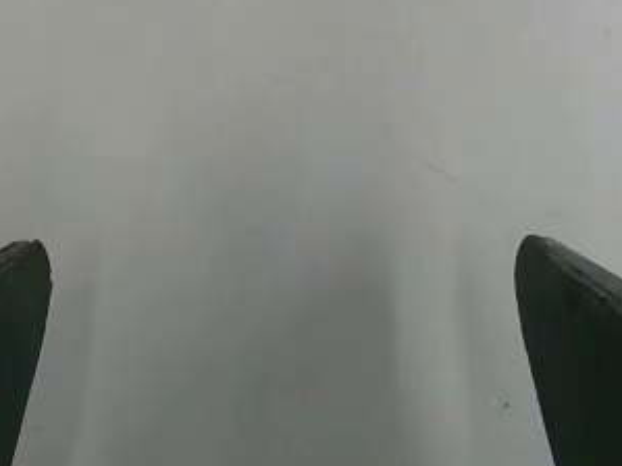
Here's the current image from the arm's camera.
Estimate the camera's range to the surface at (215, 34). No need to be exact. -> Its depth is about 22 centimeters.
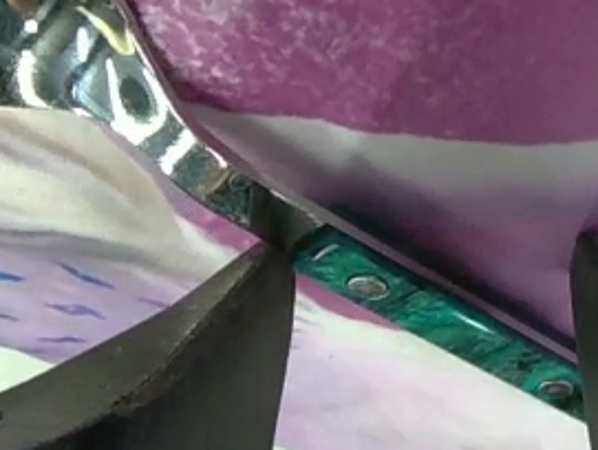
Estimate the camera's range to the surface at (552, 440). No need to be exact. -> Its depth is about 19 centimeters.
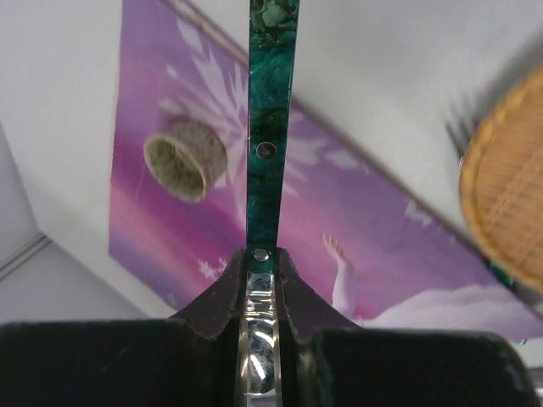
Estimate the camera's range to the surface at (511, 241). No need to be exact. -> Its depth is about 21 centimeters.
